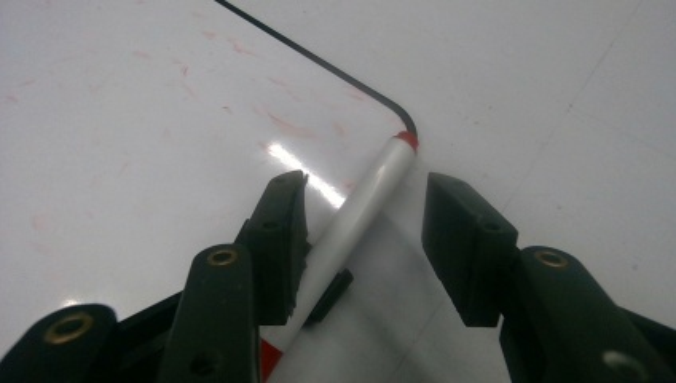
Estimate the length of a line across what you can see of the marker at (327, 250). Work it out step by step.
True size ~ 1.1 cm
Edge pixels: (316, 242), (345, 262)
Apparent size = sqrt((345 - 316)**2 + (262 - 242)**2) = 35 px
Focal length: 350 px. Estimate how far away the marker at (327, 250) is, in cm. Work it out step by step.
Distance from the camera = focal length * true size / apparent size = 350 * 1.1 / 35 = 11.0 cm
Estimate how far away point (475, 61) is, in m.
0.16
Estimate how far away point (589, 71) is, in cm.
15.9
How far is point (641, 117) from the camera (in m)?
0.15
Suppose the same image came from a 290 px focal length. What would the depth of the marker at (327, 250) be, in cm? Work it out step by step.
Distance from the camera = focal length * true size / apparent size = 290 * 1.1 / 35 = 9.1 cm
